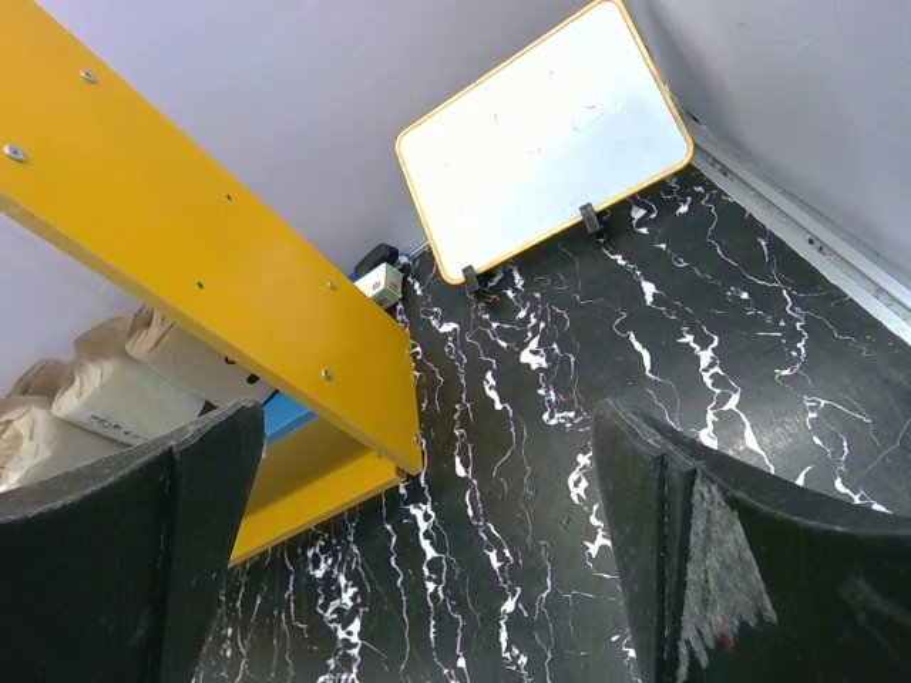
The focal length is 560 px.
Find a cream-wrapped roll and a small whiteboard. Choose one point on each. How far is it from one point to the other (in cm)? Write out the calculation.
Cream-wrapped roll: at (116, 397), depth: about 48.7 cm
Small whiteboard: at (574, 124), depth: about 59.3 cm
Difference across the image: about 50.9 cm
Depth difference = 59.3 - 48.7 = 10.6 cm
Total distance = sqrt(difference across the image^2 + depth difference^2) = sqrt(50.9^2 + 10.6^2) = 52.0 cm
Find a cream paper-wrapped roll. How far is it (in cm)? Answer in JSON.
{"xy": [43, 447], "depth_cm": 48.0}
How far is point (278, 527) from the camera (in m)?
0.62
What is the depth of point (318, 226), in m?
0.78
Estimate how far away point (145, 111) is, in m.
0.46
